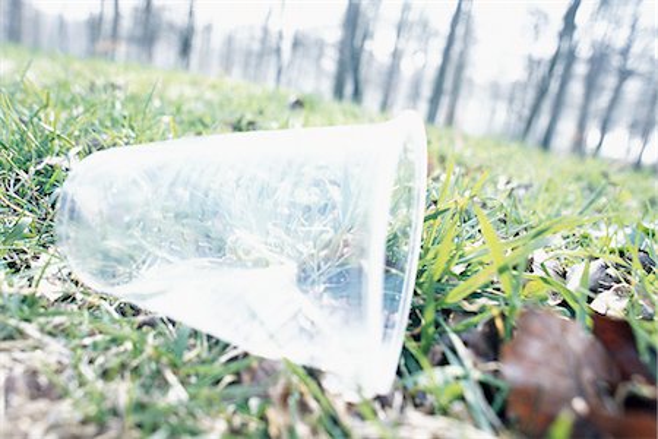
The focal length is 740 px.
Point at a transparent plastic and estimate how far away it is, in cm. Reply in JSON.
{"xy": [263, 239], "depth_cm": 23.8}
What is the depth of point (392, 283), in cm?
23.6
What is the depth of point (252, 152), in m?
0.235
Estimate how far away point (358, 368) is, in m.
0.227
